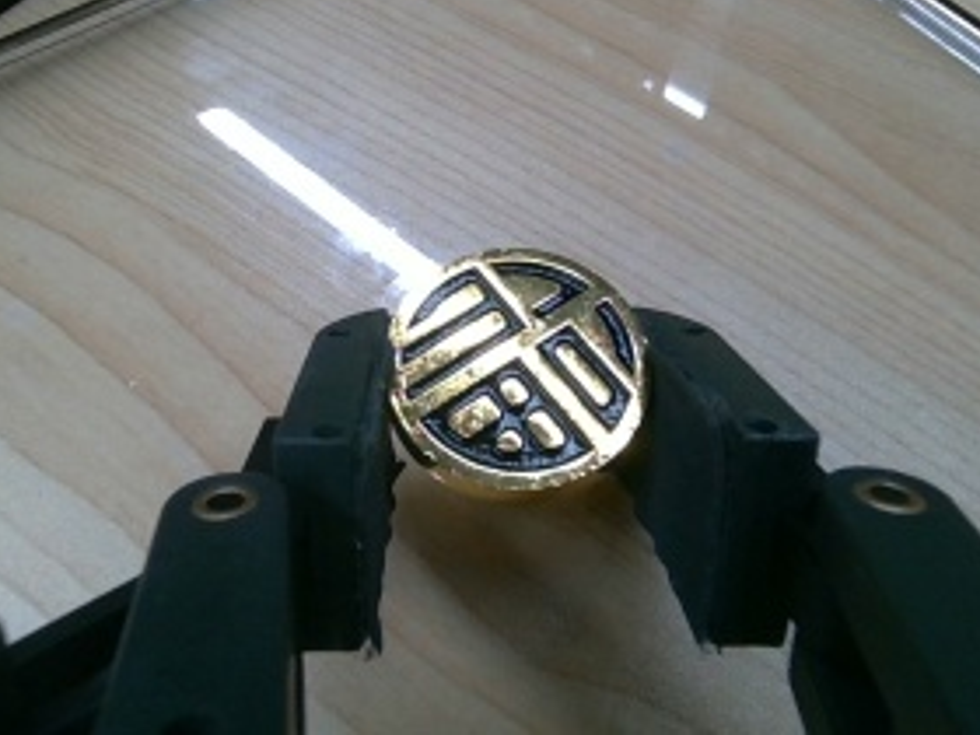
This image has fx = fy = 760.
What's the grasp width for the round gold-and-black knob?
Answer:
2.9 cm
